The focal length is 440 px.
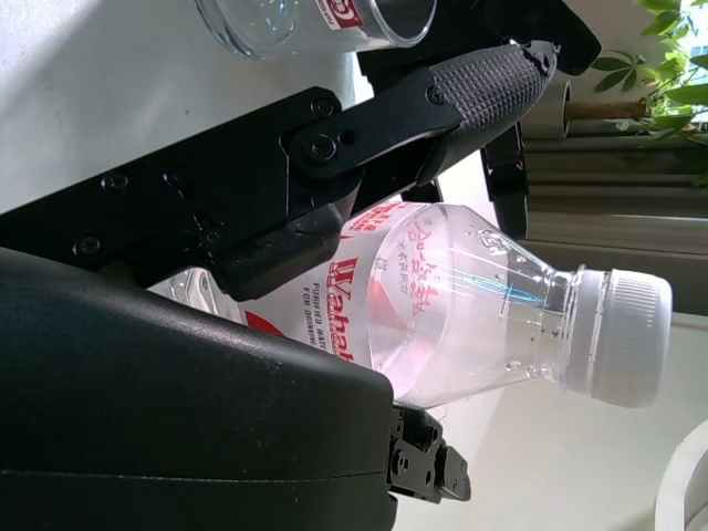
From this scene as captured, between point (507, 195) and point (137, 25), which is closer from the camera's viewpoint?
point (137, 25)

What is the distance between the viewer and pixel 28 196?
0.447 ft

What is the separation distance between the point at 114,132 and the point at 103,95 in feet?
0.041

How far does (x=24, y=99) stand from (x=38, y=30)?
22 millimetres

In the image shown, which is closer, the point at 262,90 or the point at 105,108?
the point at 105,108

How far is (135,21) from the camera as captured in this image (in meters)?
0.160

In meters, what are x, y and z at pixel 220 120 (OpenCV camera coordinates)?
(-0.065, -0.067, 0.198)

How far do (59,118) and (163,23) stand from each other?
5.9 centimetres

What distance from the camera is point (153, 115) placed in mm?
170

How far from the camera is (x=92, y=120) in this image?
0.150m

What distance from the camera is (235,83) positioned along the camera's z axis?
203mm

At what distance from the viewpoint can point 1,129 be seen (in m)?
0.129

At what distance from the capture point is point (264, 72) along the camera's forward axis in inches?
8.60

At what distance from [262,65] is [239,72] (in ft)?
0.056

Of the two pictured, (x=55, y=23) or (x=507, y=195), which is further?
(x=507, y=195)

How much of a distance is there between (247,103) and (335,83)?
0.259 feet

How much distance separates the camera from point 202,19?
0.185 m

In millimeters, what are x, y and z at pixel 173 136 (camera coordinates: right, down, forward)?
(-78, -53, 178)

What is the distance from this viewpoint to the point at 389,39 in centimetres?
15.7

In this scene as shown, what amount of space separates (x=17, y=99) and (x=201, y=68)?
0.074m

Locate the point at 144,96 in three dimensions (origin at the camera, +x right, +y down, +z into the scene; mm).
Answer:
(-84, -65, 166)
